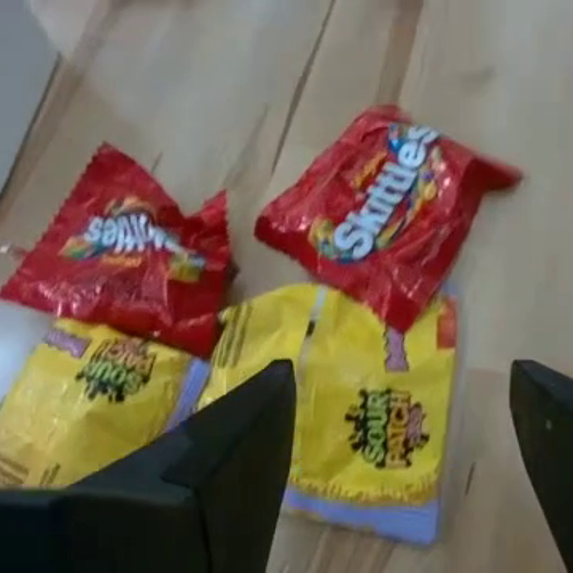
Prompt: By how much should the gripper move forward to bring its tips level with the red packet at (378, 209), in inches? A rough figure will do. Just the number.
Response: 3

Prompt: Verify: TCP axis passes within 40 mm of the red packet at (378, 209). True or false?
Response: true

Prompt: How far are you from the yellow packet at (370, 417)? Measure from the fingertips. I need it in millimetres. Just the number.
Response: 47

